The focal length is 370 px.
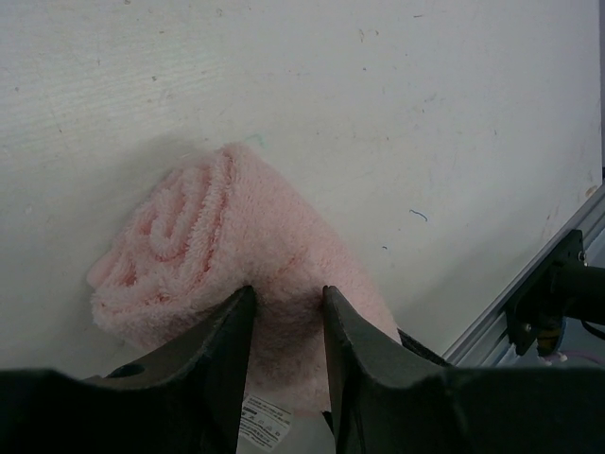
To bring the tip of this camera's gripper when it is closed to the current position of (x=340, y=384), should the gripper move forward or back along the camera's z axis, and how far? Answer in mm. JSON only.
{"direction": "back", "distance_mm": 63}

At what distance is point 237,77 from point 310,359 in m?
0.139

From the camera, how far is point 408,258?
0.282 meters

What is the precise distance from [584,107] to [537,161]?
156 mm

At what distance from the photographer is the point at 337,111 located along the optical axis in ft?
0.740

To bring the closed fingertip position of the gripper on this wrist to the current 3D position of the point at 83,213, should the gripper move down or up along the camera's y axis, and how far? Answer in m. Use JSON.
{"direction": "up", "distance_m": 0.031}

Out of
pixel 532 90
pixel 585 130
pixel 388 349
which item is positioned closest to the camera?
pixel 388 349

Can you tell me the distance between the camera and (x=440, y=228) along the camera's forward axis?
305 mm

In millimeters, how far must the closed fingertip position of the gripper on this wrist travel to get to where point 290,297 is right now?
3

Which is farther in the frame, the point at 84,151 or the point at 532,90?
the point at 532,90

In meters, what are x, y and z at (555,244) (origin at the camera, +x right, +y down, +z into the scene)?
(0.309, 0.018, 0.457)

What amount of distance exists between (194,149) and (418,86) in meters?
0.179

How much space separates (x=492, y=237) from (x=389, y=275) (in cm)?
15.5

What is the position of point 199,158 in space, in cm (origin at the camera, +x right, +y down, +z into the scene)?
(-5.2, -3.4, 17.6)

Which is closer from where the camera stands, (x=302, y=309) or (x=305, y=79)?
(x=302, y=309)

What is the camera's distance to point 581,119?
0.480 m

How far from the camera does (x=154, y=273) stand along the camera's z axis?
0.138m

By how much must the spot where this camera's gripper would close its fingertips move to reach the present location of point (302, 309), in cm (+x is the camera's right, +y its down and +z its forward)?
(0.6, 0.8, 0.0)

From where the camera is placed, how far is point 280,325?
0.149 meters

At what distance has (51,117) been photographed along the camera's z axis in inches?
5.49

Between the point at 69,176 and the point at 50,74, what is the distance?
0.126ft

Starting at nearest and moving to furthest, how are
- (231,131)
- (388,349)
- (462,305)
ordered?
(388,349)
(231,131)
(462,305)

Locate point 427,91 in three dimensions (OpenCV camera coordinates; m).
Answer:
(0.090, -0.105, 0.278)

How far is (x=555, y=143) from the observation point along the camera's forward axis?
43.4cm

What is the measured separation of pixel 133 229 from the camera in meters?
0.149

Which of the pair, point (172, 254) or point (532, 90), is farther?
point (532, 90)

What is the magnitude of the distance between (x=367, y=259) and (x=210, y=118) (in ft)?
0.454
